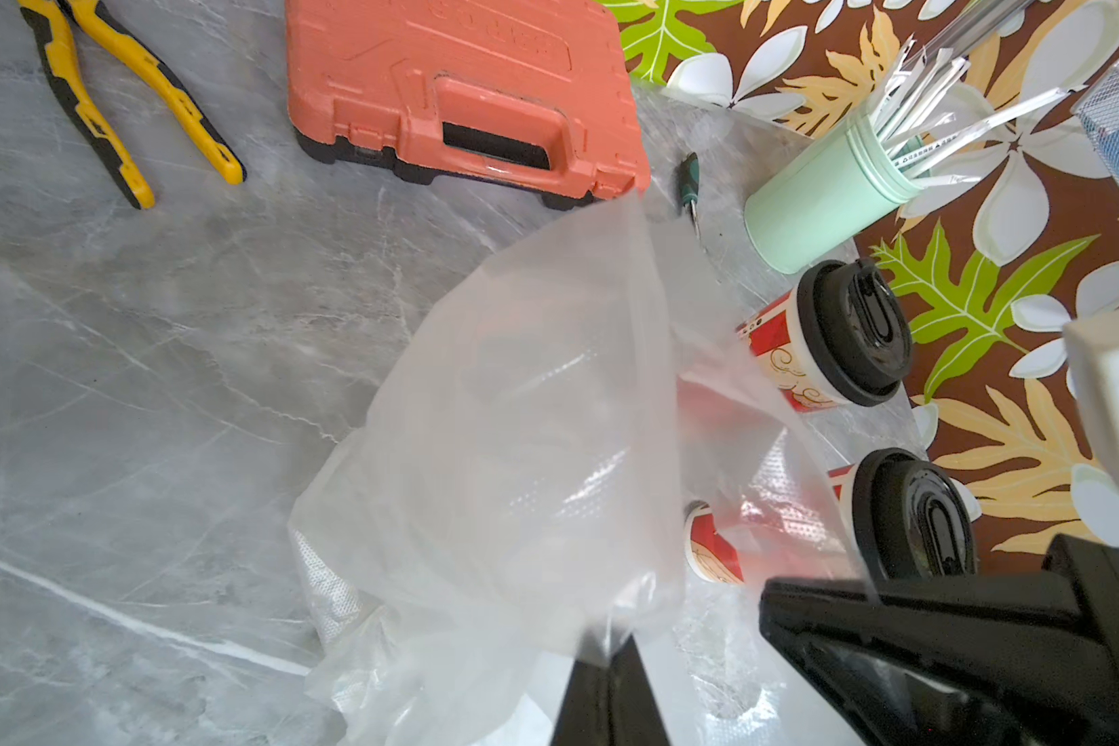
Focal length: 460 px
Tell me the distance from the viewpoint to the green cup at <839, 187>. Measure in centimetres.
45.7 cm
Set the gripper width for the green cup at <839, 187>: how wide is it? Measure in centimetres.
9.9 cm
From this vantage point, how far off is the orange toolbox at <482, 88>? Measure in centimetres.
33.2 cm
So how far is the green cup at <839, 187> from the orange toolbox at <482, 88>? Measure in centimetres.
34.8 cm
